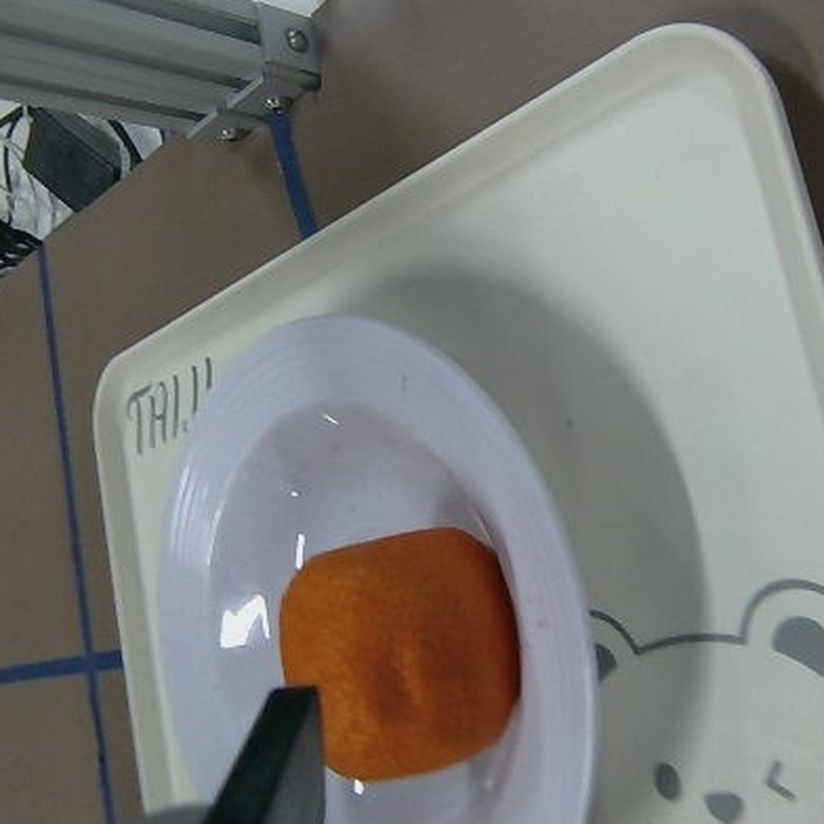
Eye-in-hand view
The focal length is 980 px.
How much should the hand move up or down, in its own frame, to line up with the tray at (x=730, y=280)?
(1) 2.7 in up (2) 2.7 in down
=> 1
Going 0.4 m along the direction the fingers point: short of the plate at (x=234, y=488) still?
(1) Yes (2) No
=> 2
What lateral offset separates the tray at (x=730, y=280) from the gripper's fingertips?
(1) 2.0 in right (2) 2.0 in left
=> 1
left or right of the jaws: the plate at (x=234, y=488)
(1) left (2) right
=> 1
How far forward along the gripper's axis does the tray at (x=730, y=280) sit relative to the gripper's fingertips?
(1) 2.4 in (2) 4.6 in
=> 2
